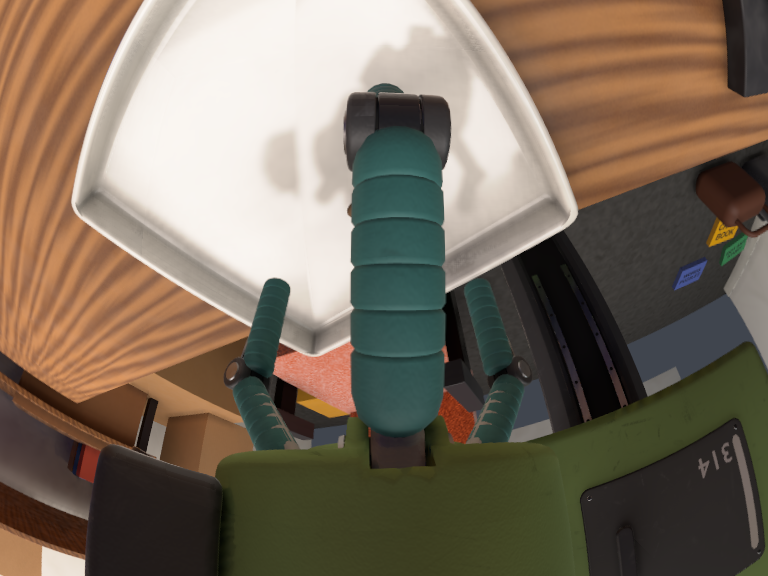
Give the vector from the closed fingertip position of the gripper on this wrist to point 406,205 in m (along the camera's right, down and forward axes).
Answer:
(0.005, 0.010, -0.091)

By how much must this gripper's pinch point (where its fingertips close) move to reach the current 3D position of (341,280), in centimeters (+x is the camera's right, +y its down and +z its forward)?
(-2.7, 1.6, 7.8)

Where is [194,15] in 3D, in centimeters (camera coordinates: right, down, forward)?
(-8.2, -11.8, 7.8)

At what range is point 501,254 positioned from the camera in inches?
6.54

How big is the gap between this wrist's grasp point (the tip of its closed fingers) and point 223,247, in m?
0.114

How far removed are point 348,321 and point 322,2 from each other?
0.660ft

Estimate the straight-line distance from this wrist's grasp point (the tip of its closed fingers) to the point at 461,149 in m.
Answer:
0.063

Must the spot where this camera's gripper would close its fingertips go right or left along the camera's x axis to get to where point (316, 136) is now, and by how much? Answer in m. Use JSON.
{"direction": "left", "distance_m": 0.030}

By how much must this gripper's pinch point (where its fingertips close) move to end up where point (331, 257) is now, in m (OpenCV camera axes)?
(-0.031, 0.002, 0.062)

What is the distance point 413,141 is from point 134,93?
0.162m

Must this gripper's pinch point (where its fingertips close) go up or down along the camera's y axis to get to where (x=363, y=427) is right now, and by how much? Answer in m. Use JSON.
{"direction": "down", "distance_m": 0.042}

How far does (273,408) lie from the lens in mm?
100

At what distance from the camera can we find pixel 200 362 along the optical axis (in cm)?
101.3

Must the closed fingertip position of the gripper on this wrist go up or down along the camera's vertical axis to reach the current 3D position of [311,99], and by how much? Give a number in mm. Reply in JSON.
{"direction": "up", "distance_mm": 63}

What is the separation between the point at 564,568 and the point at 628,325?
2.458 meters

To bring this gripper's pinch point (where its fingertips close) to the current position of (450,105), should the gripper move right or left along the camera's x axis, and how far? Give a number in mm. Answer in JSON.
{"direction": "right", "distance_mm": 32}

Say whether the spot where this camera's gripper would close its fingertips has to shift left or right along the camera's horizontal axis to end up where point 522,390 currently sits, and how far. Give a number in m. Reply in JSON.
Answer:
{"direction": "right", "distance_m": 0.057}

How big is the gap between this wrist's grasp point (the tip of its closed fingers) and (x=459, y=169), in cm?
6.0

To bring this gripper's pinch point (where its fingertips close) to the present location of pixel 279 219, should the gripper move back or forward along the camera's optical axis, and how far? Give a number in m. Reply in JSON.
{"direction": "forward", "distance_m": 0.038}

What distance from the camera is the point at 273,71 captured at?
0.348 feet
